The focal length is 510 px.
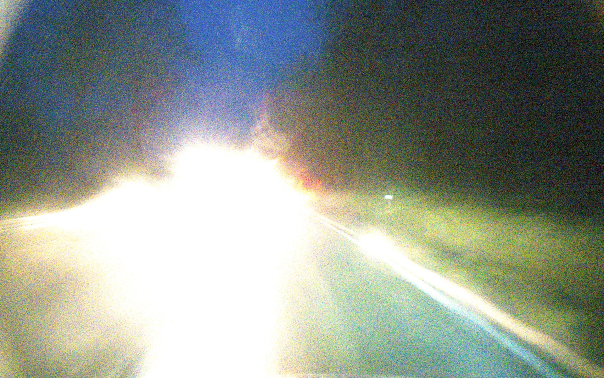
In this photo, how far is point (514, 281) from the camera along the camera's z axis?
23.4 feet

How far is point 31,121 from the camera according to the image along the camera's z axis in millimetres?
20591

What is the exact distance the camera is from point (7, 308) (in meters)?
6.21

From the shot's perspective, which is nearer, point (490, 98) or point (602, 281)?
point (602, 281)

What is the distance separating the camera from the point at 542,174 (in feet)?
44.0

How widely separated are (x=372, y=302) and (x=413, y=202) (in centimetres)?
1551

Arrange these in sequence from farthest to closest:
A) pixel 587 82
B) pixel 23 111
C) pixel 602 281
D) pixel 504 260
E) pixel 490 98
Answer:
pixel 23 111
pixel 490 98
pixel 587 82
pixel 504 260
pixel 602 281

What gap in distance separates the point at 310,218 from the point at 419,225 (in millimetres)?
8423

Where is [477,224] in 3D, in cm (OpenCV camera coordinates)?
(408, 88, 1218)

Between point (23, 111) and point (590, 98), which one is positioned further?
point (23, 111)

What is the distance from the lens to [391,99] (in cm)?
3755

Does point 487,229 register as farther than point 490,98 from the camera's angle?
No

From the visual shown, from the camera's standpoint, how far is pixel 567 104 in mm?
12398

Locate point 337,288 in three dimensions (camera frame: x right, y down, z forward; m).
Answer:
(0.47, 1.50, 7.87)

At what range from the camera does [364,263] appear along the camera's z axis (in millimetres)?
10477

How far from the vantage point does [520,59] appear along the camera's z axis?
17099 mm

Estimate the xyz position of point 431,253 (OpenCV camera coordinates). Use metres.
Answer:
(2.42, 1.25, 9.85)

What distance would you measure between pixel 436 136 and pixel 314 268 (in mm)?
16105

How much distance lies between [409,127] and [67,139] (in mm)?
22727

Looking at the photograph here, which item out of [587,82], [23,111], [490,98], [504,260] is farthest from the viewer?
[23,111]

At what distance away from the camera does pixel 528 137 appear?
1670 cm

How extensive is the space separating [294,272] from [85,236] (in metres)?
8.47

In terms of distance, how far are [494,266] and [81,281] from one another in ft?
22.4
